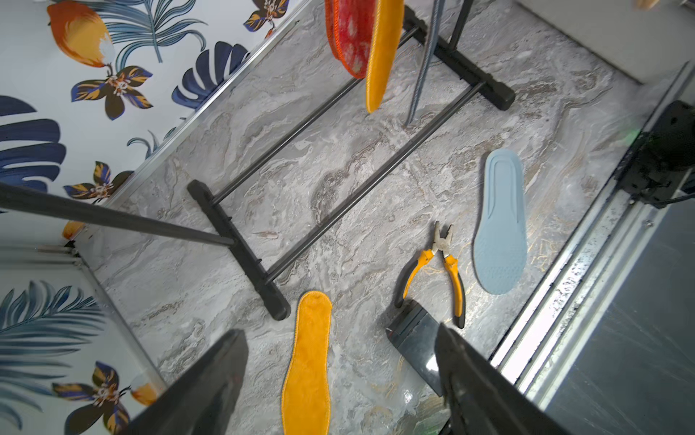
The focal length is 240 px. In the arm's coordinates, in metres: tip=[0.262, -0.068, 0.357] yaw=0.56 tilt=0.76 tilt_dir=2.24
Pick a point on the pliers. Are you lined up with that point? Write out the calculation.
Pliers: pixel (440, 245)
Where the gripper would land if lowered vertically: (364, 294)
Gap right in the picture ~ 0.132 m
Gap up in the picture ~ 0.075 m
Picture right, in the arm's axes = (cos(yaw), sin(yaw)) = (cos(0.56), sin(0.56)) = (0.847, 0.531)
Picture up, in the arm's axes = (-sin(yaw), cos(yaw)) = (-0.531, 0.847)
Move = gap right * picture right + gap up * picture up = 0.132 * (0.847, 0.531) + 0.075 * (-0.531, 0.847) = (0.072, 0.134) m
New position = tip + move = (0.262, -0.068) + (0.072, 0.134) = (0.334, 0.066) m
Distance to move = sqrt(0.072**2 + 0.134**2) = 0.152 m
Lined up (within 0.02 m)? 0.152 >= 0.02, so no
